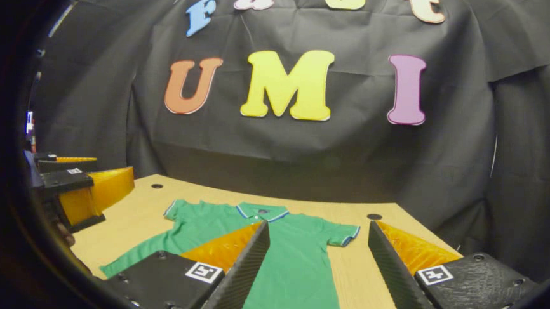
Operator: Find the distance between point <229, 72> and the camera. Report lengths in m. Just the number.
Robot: 0.807
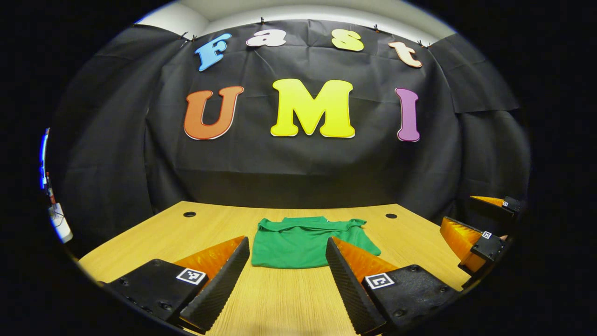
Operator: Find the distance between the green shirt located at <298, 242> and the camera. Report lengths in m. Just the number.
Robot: 0.354
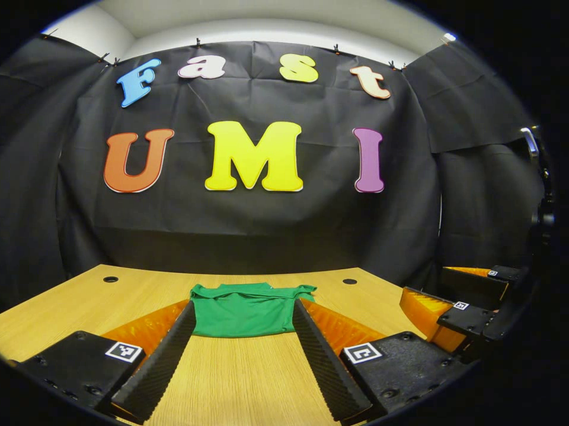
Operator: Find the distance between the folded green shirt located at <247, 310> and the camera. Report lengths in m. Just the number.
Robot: 0.379
